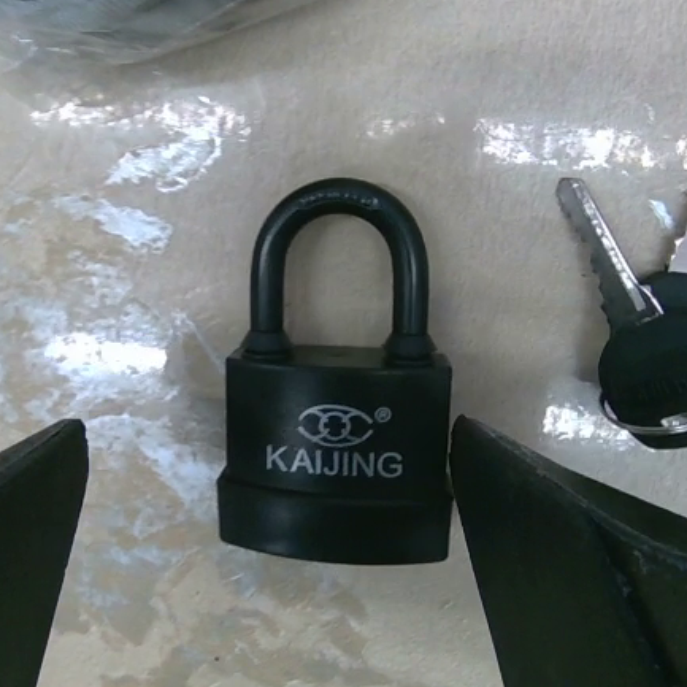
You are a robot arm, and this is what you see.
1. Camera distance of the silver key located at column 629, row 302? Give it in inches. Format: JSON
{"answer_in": 5.4}
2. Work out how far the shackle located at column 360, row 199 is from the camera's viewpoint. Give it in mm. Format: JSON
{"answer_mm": 139}
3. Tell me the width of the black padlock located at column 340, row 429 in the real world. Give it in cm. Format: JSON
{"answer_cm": 5.1}
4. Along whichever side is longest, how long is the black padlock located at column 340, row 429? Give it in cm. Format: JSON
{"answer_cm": 8.8}
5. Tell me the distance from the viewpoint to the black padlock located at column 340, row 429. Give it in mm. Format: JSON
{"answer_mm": 141}
